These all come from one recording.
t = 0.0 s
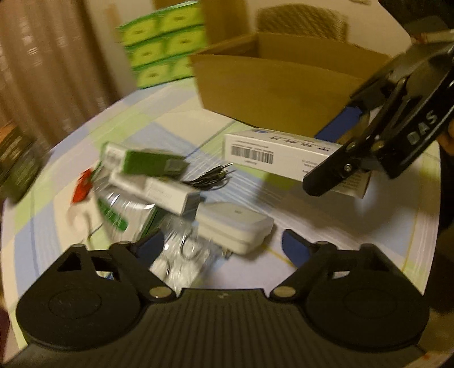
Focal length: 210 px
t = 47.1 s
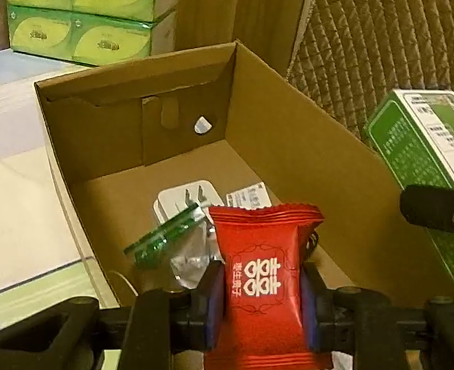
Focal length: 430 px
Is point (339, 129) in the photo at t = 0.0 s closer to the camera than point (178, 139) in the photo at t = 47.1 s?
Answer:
yes
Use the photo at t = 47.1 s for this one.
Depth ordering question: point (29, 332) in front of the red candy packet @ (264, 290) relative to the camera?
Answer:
yes
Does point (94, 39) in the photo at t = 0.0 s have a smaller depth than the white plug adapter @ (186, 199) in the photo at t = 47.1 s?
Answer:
no
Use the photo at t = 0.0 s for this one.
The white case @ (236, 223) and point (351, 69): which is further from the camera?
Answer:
point (351, 69)
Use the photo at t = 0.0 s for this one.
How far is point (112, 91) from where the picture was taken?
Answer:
about 1.200 metres
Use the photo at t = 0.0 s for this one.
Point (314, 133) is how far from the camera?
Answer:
about 0.261 metres
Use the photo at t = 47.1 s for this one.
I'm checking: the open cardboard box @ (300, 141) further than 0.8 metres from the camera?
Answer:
no
